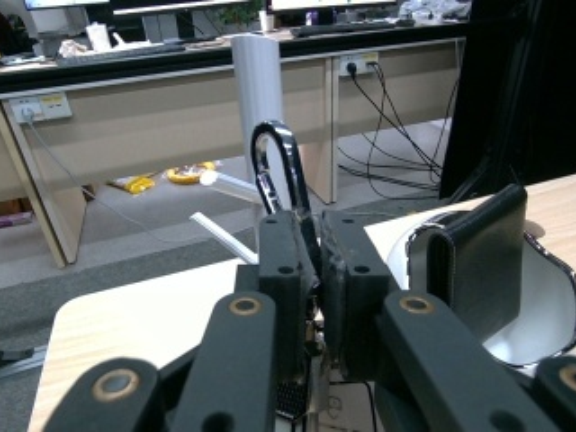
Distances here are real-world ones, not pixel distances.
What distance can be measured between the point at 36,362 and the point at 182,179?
48.83 inches

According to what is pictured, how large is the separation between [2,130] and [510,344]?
150.7cm

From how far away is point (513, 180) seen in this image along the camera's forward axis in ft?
4.539

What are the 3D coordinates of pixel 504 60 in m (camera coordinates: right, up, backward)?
(0.686, 0.494, -1.252)

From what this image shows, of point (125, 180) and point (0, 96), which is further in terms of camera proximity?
point (125, 180)

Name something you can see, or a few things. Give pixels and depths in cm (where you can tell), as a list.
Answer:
- thin white pegs (227, 188): 15.3 cm
- black carabiner-style clip (279, 170)

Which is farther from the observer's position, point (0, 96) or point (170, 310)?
point (0, 96)

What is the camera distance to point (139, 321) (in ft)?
1.257

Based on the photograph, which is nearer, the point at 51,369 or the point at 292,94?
the point at 51,369

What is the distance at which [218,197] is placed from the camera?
2031 millimetres

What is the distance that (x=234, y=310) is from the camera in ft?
0.225

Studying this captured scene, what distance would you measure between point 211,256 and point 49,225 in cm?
63.9

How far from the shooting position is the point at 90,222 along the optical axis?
1.883 metres

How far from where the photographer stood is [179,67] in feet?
3.284

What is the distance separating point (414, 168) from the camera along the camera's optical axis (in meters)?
2.045

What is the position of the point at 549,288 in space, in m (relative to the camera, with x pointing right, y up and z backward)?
(0.195, -0.054, -0.296)

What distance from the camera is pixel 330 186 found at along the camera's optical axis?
1797 mm

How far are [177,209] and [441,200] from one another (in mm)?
1224
